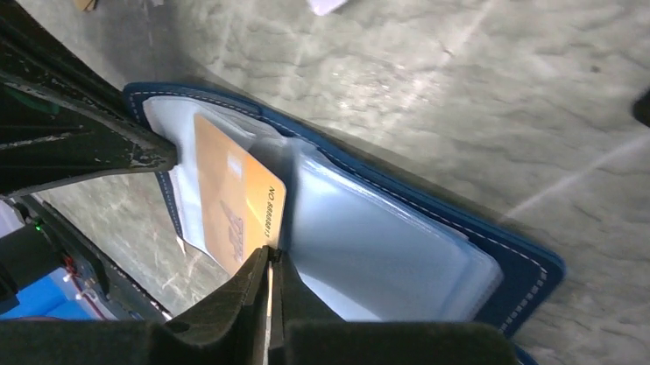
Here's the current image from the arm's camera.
Operator: Relative to my gripper, is the orange-gold credit card on the left or the right? Tell me briefly.
Robot: left
Operator: Estimate the distance from the fingertips to the wallet. Tell me briefly.
Robot: I'd put it at 2.0 inches.
Operator: how far do I still have to push forward to be even with the orange-gold credit card
Tell me briefly.
Robot: Looks like 0.8 inches.
